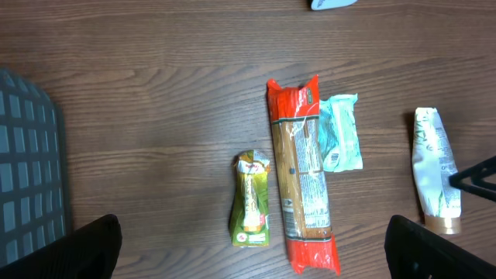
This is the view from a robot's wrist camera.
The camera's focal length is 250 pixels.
fingertip plane to the white tube (metres):
0.290
the packet at <293, 101> distance to camera (metres):
0.372
the white tube left-right relation to gripper:
right
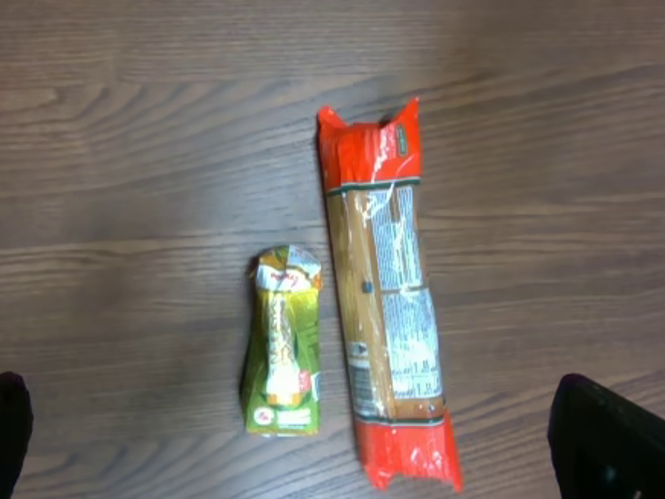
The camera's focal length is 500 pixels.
fingertip plane to the packet at <369, 151> (metres):
0.288
the packet at <369, 151> left-right relation to gripper:
right
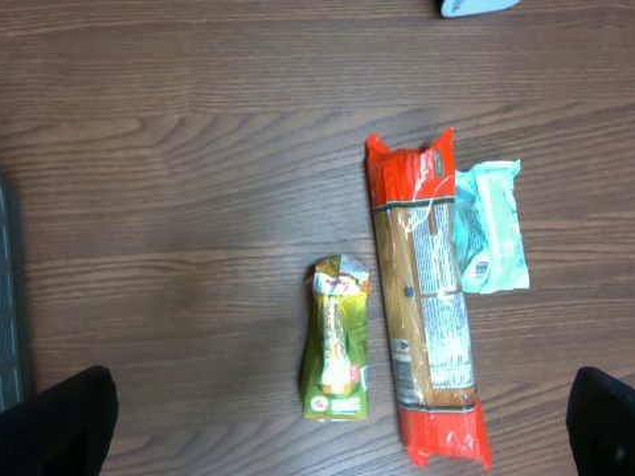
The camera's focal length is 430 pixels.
fingertip plane to the crinkled teal-green packet (metres):
0.287
the crinkled teal-green packet left-right relation to gripper:
right
